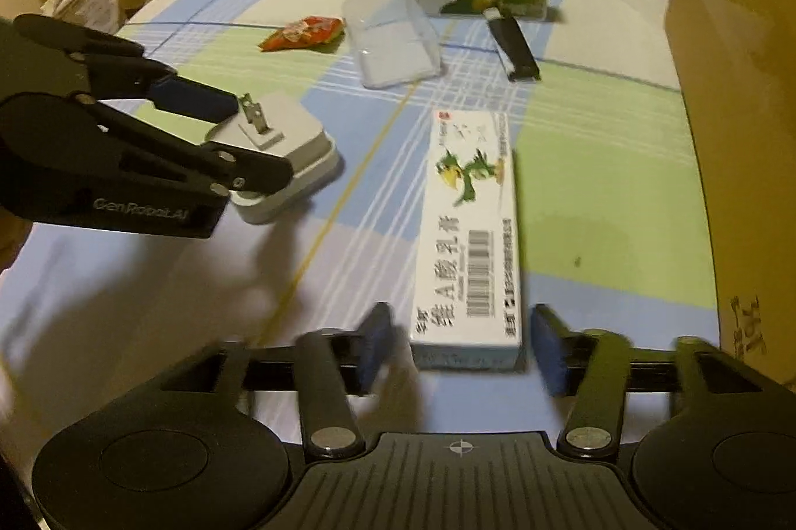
How wide is the parrot-printed ointment box at <466, 321> from the gripper's point of view? Report lengths in m.
=> Roughly 0.039 m.
Estimate how far from the lens the parrot-printed ointment box at <466, 321> is. Report lengths in m.
=> Approximately 0.150 m.
